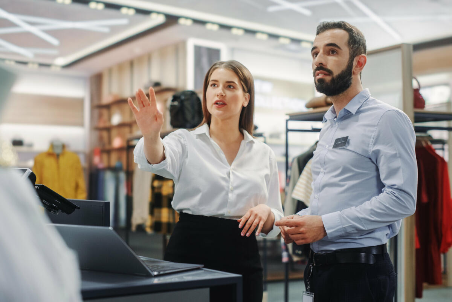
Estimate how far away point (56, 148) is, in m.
6.17
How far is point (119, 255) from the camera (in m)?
1.13
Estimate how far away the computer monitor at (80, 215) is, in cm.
127.3
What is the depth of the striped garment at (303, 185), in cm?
329.7
